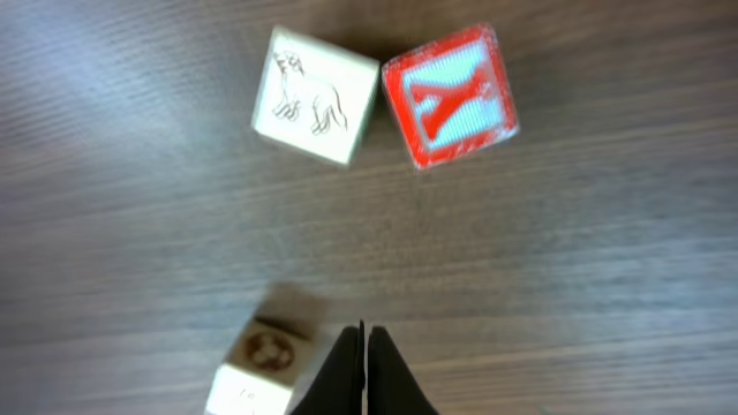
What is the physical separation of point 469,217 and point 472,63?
0.063 meters

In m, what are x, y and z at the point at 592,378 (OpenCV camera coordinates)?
(0.099, 0.075, 0.162)

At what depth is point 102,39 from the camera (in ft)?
0.445

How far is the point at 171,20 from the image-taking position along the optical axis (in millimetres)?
131

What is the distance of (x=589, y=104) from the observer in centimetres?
12.5

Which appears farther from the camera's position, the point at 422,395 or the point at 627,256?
the point at 627,256

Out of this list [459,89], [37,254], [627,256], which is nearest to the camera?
[459,89]

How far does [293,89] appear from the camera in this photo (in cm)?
10.5

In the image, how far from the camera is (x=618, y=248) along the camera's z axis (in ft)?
0.461

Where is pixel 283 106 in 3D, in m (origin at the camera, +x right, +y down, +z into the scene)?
(-0.024, -0.029, 0.107)

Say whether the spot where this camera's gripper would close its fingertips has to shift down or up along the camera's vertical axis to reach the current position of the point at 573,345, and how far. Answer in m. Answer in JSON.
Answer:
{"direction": "down", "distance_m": 0.024}

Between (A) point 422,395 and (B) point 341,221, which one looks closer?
(A) point 422,395

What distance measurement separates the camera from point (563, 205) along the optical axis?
13.7 centimetres

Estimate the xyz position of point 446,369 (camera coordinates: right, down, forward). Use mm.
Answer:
(37, 74, 169)

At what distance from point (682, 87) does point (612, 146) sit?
0.086 feet

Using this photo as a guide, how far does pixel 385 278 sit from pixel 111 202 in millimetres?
121

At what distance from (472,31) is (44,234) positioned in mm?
197

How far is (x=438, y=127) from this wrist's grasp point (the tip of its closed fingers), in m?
0.061

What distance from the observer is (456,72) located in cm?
9.8

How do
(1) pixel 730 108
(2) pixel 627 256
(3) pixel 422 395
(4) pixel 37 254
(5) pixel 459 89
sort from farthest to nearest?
1. (4) pixel 37 254
2. (2) pixel 627 256
3. (1) pixel 730 108
4. (5) pixel 459 89
5. (3) pixel 422 395

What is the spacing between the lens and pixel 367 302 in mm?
161

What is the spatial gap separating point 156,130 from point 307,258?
7.8cm

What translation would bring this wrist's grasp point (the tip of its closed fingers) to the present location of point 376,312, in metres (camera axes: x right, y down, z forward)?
(0.005, 0.011, 0.068)

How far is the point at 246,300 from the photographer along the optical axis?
168 millimetres

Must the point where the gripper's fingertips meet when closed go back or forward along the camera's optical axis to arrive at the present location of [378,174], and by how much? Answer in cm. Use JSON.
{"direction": "forward", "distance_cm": 4.7}

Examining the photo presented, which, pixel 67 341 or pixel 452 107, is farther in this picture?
pixel 67 341

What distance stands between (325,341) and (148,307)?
86mm
